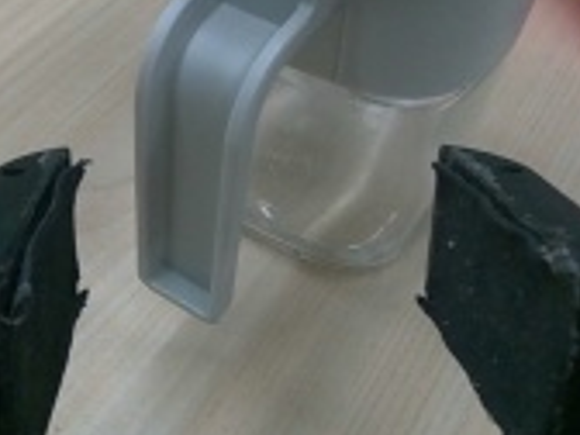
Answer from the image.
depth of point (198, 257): 15.1 cm
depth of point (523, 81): 25.4 cm
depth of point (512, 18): 14.6 cm
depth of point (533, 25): 27.1 cm
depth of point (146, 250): 15.6 cm
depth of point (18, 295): 7.5 cm
